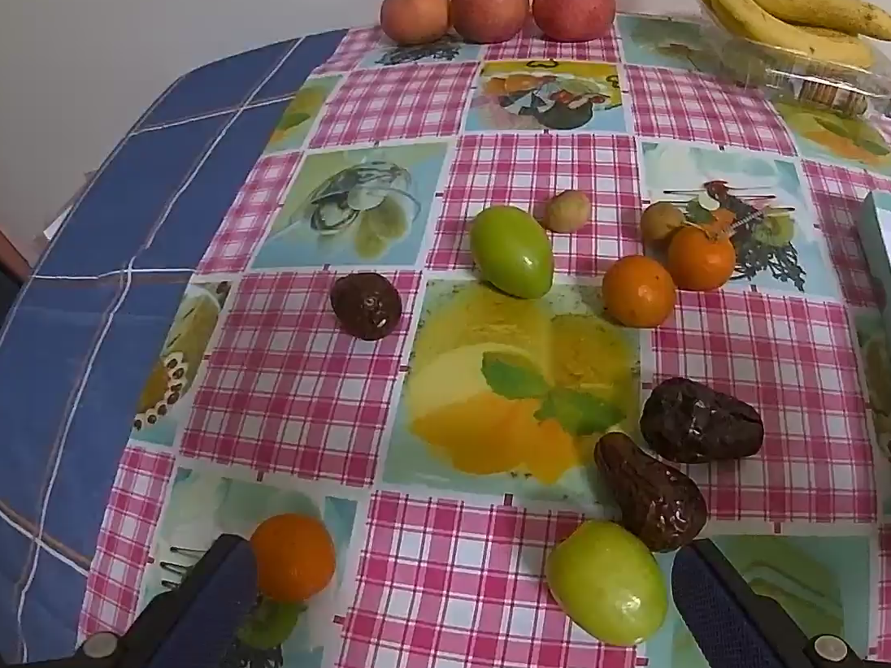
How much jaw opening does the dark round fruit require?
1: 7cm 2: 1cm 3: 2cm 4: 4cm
4: 4cm
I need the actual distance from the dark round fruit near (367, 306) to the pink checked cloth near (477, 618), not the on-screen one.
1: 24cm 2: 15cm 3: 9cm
2: 15cm
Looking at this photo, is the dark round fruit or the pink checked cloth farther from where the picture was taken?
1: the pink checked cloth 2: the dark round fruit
2: the dark round fruit
